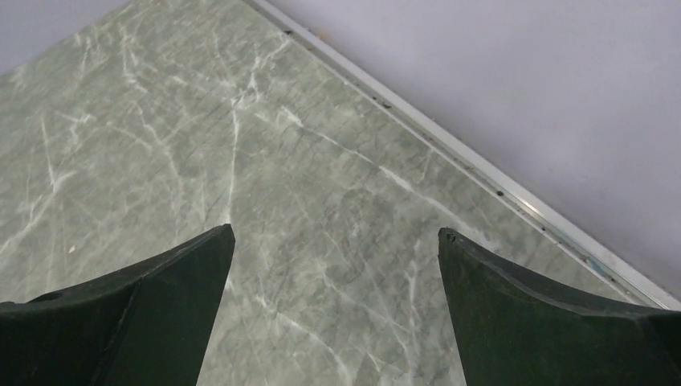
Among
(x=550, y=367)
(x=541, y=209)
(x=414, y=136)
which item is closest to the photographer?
(x=550, y=367)

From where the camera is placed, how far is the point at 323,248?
0.249m

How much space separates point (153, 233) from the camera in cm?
27.4

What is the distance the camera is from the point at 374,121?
293mm

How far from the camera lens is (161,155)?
309 millimetres

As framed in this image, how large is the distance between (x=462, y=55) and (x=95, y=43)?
409 mm

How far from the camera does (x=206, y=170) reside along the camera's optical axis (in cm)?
29.4

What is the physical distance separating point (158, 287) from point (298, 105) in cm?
24.4

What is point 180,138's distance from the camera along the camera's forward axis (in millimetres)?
315

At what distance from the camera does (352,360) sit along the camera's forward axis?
0.214 m

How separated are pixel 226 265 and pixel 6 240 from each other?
27.8cm

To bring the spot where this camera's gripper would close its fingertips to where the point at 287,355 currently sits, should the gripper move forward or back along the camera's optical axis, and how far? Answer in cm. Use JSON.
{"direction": "forward", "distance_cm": 7.1}

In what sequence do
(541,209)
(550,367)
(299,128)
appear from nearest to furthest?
(550,367)
(541,209)
(299,128)

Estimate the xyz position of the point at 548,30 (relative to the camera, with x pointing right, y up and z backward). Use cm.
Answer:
(10.8, 8.6, -18.4)

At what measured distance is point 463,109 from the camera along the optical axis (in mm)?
282

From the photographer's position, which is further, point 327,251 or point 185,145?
point 185,145

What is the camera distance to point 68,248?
278 mm

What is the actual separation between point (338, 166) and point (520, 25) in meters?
0.153

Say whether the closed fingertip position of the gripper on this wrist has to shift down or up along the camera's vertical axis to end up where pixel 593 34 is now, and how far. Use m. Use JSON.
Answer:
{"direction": "up", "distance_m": 0.095}

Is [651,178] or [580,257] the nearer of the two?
[651,178]

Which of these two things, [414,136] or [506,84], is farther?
[414,136]

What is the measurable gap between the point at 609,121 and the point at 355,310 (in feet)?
0.607

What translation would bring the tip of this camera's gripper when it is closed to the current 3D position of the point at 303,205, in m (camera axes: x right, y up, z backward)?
(-0.028, 0.008, -0.117)

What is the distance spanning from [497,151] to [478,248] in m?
0.188

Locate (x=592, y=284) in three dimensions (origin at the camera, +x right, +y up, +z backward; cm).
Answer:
(15.3, -5.8, -21.4)

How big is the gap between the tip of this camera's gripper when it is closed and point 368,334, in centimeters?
10.2

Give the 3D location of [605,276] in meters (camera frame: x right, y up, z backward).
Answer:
(0.163, -0.054, -0.218)
